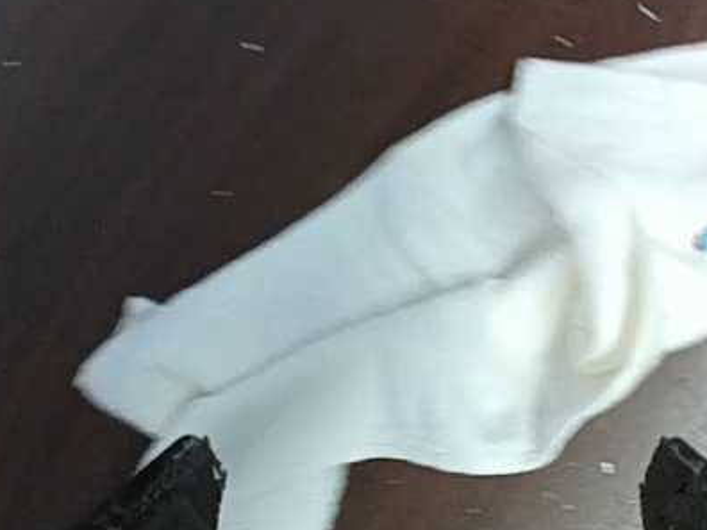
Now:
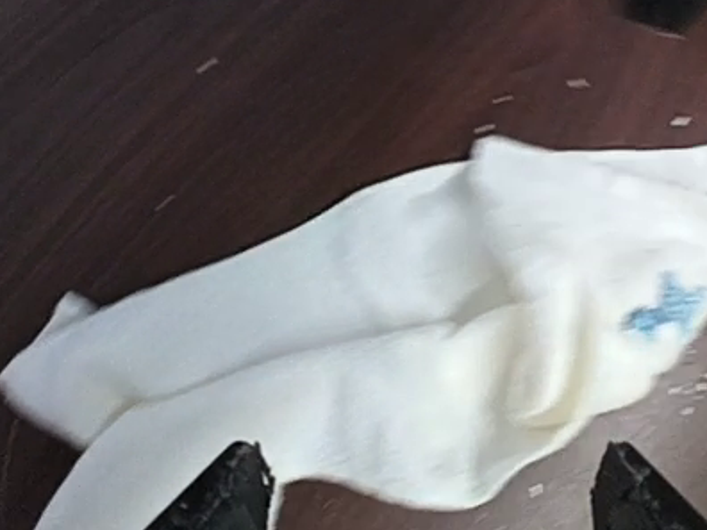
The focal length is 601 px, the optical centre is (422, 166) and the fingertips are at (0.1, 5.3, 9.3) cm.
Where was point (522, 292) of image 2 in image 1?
[571, 228]
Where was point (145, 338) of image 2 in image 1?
[204, 328]
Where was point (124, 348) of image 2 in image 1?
[185, 341]
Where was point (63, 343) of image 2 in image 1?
[130, 342]
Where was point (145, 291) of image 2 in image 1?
[202, 282]
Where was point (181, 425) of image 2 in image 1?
[241, 412]
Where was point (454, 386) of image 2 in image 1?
[505, 343]
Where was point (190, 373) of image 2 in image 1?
[248, 360]
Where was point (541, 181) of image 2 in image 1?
[588, 99]
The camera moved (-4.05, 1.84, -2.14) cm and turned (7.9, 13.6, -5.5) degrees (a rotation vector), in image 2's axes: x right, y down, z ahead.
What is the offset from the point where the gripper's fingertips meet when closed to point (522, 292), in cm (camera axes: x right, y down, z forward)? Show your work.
In image 1: (571, 228)
Lens distortion: small
Corrected for the turn = (571, 228) rotated by (-7.9, -13.6, 5.5) degrees = (417, 318)
Disparity in x = 417 − 522 = -105 px
Pixels from centre = 417 − 422 = -5 px
Depth = (focal length × move right − pixels from centre × move ahead) ÷ disparity = (601 × (-4.05) − (-5) × (-2.14)) ÷ (-105) = (-2434.05 − 10.7) ÷ (-105) = -2444.75 ÷ (-105) = 23.3 cm
Right of the camera ≈ 4.0 cm
Down from the camera ≈ 5.0 cm
Offset = (right, down, depth) − fingertips = (4.0, 5.0, 23.3) − (0.1, 5.3, 9.3) = (3.9, -0.3, 14.0) cm
Is that point where the fingertips would close? no
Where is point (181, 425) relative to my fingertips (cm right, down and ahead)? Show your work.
In image 1: (241, 412)
Lens distortion: large, but it has little effect on this depth
Corrected for the turn = (241, 412) rotated by (-7.9, -13.6, 5.5) degrees = (15, 523)
Disparity in x = 15 − 181 = -166 px
Pixels from centre = 15 − 422 = -407 px
Depth = (focal length × move right − pixels from centre × move ahead) ÷ disparity = (601 × (-4.05) − (-407) × (-2.14)) ÷ (-166) = (-2434.05 − 870.98) ÷ (-166) = -3305.03 ÷ (-166) = 19.9 cm
Right of the camera ≈ -9.0 cm
Down from the camera ≈ 9.7 cm
Offset = (right, down, depth) − fingertips = (-9.0, 9.7, 19.9) − (0.1, 5.3, 9.3) = (-9.1, 4.4, 10.6) cm
Is that point where the fingertips would close? no
